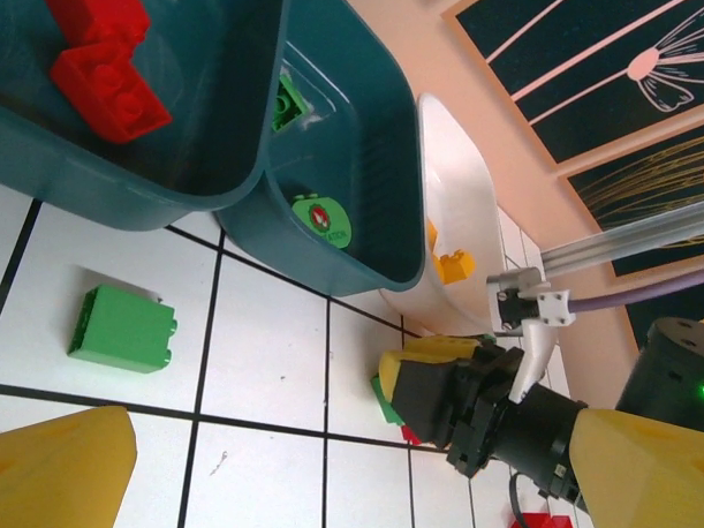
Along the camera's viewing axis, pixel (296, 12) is 372 mm out.
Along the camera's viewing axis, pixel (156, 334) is 218 mm out.
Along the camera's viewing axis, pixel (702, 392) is 215 mm out.
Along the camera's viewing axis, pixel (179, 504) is 217 mm out.
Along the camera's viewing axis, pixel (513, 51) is 502 mm out.
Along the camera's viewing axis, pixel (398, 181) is 397 mm out.
